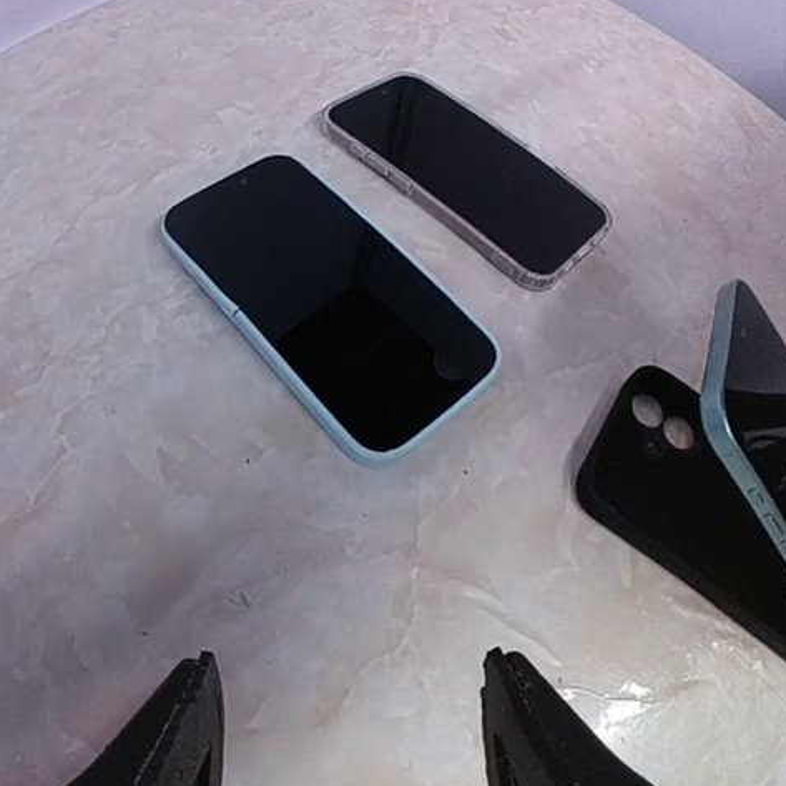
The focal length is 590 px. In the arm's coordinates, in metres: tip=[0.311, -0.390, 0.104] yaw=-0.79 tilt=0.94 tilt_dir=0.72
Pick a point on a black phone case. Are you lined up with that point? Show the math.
Black phone case: pixel (668, 501)
Going straight down, the gripper lands at: (329, 681)
Gap right in the picture ≈ 0.135 m
Gap up in the picture ≈ 0.058 m
Picture right, in the arm's axes = (cos(yaw), sin(yaw)) = (cos(-0.79), sin(-0.79)) = (0.704, -0.710)
Picture up, in the arm's axes = (-sin(yaw), cos(yaw)) = (0.710, 0.704)
Move = gap right · picture right + gap up · picture up = 0.135 · (0.704, -0.710) + 0.058 · (0.710, 0.704) = (0.136, -0.055) m
New position = tip + move = (0.311, -0.390) + (0.136, -0.055) = (0.447, -0.445) m
Distance to move = √(0.136² + (-0.055)²) = 0.147 m
Lined up (within 0.02 m)? 0.147 ≥ 0.02, so no
